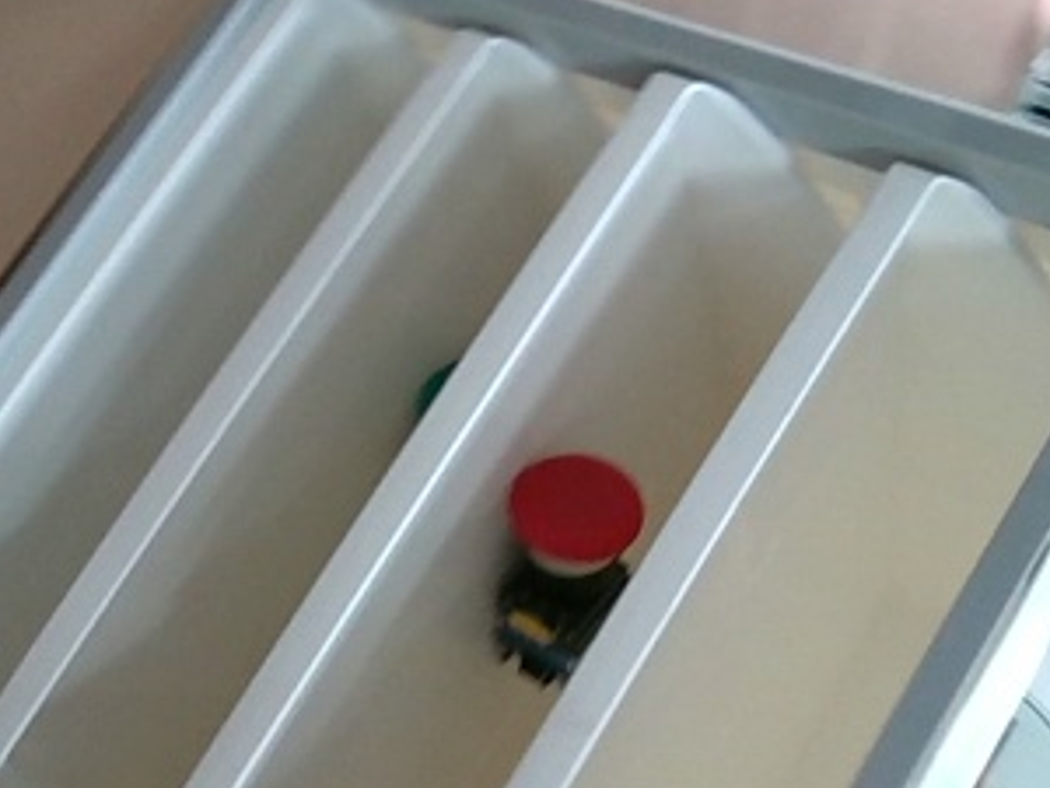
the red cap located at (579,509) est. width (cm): 3.8
